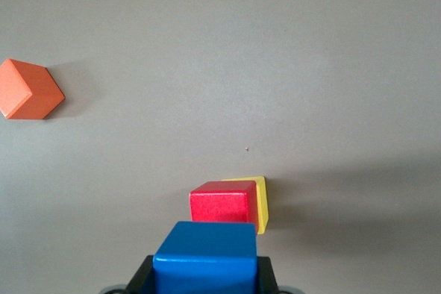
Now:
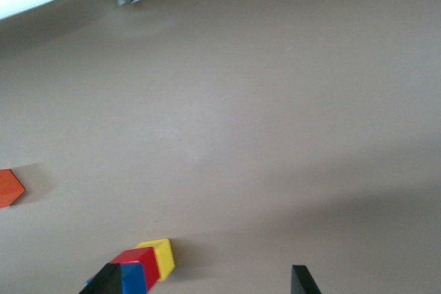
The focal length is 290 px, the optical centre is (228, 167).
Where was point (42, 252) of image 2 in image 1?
[82, 185]
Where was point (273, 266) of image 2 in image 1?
[425, 227]
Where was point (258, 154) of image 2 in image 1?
[428, 47]
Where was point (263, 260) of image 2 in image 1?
[409, 216]
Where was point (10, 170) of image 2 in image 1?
[47, 69]
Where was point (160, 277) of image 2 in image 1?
[260, 225]
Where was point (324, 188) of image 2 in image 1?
out of view
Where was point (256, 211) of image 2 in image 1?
[410, 140]
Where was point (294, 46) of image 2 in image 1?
out of view
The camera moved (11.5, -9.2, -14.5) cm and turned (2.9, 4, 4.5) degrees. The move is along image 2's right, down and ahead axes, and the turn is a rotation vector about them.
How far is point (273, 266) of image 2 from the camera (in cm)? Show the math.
Match in image 1: (425, 227)
Lens distortion: small
Without the rotation = (425, 227) rotated by (-2.9, -4, -4.5) degrees = (403, 225)
Shift in x = 403 - 273 = 130 px
Pixels from centre = 403 - 228 = 175 px
Depth = (focal length * move right - pixels from centre * move ahead) / shift = (290 * 11.5 - 175 * (-14.5)) / 130 = (3335 - (-2537.5)) / 130 = 5872.5 / 130 = 45.2 cm
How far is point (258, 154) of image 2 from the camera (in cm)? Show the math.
Match in image 1: (428, 47)
Lens distortion: small
Without the rotation = (428, 47) rotated by (-2.9, -4, -4.5) degrees = (387, 55)
Shift in x = 387 - 258 = 129 px
Pixels from centre = 387 - 228 = 159 px
Depth = (focal length * move right - pixels from centre * move ahead) / shift = (290 * 11.5 - 159 * (-14.5)) / 129 = (3335 - (-2305.5)) / 129 = 5640.5 / 129 = 43.7 cm
